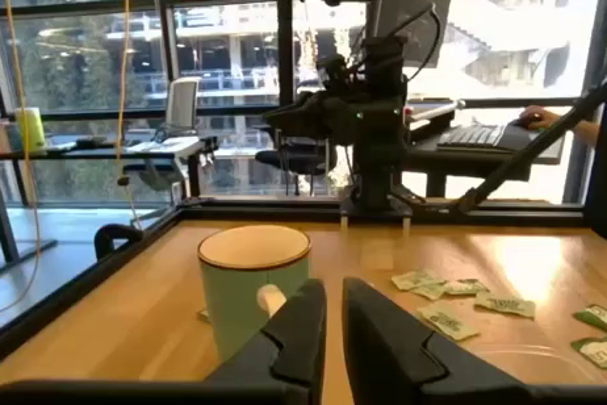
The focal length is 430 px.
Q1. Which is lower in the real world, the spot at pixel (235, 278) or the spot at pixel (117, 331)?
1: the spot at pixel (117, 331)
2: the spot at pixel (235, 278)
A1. 1

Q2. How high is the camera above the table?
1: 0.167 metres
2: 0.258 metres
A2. 2

